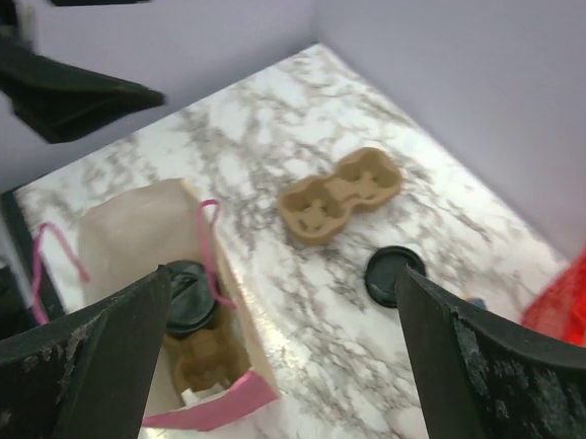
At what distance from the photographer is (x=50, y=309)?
0.626m

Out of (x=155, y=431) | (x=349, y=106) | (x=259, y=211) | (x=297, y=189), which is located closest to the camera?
(x=155, y=431)

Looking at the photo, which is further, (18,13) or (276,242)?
(276,242)

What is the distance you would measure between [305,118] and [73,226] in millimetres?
478

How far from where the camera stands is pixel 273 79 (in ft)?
2.851

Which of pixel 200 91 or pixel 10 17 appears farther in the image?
pixel 200 91

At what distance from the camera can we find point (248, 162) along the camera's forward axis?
2.488ft

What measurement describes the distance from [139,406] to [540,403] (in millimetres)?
106

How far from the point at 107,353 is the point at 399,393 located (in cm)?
53.7

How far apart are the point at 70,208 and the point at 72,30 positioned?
29.5 centimetres

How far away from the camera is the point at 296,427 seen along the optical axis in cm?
53.4

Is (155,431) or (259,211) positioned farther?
(259,211)

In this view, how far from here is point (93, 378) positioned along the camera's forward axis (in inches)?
3.64

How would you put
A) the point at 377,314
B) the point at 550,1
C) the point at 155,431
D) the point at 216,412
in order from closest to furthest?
the point at 216,412 < the point at 550,1 < the point at 155,431 < the point at 377,314

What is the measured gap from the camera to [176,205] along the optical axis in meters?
0.453

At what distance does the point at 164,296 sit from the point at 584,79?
581mm

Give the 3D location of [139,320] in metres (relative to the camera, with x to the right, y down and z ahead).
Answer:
(-0.046, 0.030, 0.119)

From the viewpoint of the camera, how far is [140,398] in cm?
11.9

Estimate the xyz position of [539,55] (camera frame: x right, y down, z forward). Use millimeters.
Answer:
(331, -220, 526)

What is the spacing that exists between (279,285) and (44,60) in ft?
1.542

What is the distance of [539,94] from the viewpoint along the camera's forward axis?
0.554m

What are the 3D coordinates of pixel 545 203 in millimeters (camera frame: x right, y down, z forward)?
(412, -26, 637)

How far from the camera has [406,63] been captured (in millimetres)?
746
